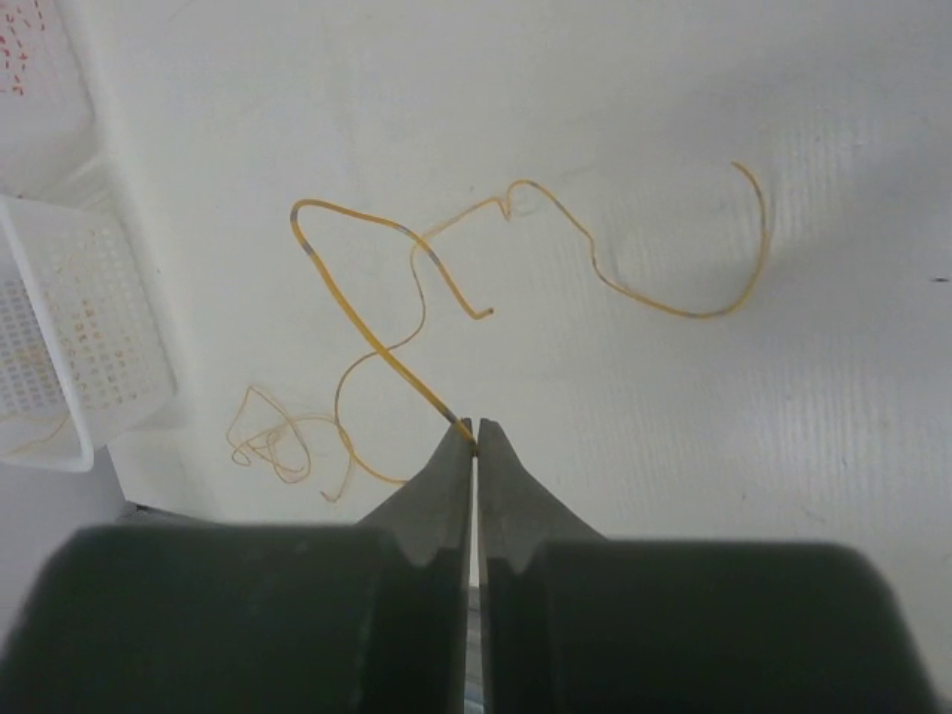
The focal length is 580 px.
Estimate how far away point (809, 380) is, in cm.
24.5
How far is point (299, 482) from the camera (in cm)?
50.8
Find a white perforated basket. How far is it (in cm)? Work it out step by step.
Position in the image: (84, 371)
Edge pixels: (86, 213), (86, 469)
Span in pixels = 469 - 213 = 256 px
True span ~ 23.3 cm
Depth = focal length * true span / span in pixels = 580 * 23.3 / 256 = 52.8 cm
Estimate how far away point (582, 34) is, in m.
0.26
